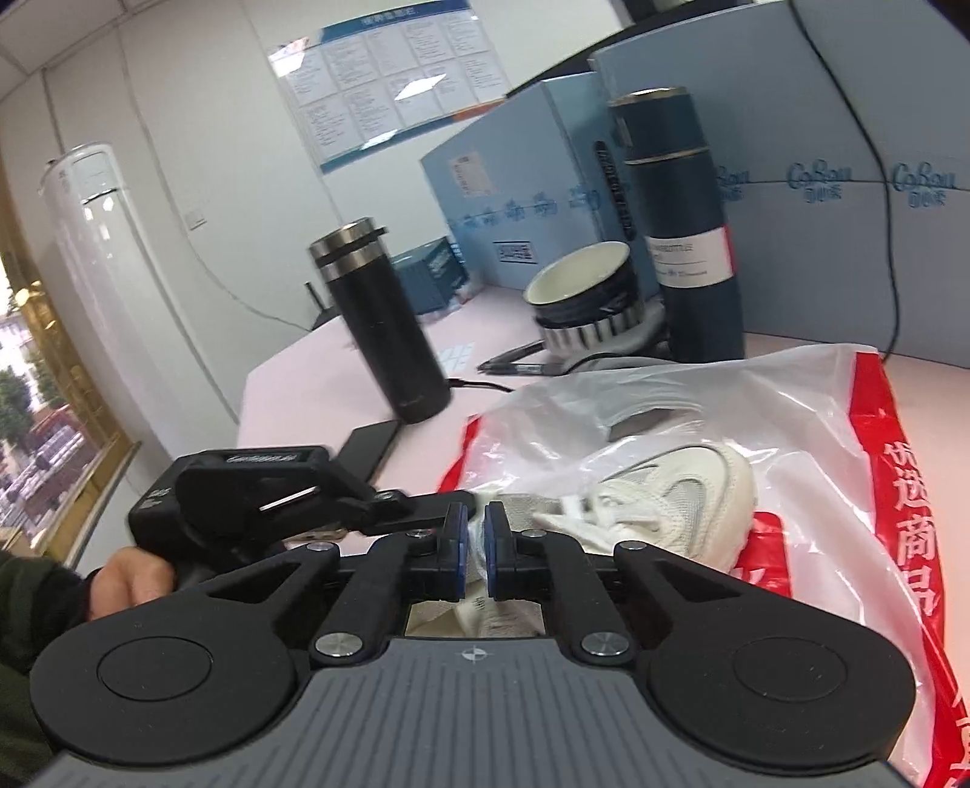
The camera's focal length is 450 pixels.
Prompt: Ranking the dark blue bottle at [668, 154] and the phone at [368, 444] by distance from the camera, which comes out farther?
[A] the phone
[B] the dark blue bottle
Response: [A]

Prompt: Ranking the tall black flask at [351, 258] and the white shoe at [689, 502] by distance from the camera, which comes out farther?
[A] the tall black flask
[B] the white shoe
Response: [A]

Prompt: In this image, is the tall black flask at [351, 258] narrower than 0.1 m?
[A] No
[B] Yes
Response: [B]

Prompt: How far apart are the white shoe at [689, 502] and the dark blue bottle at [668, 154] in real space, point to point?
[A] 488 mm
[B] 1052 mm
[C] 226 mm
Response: [C]

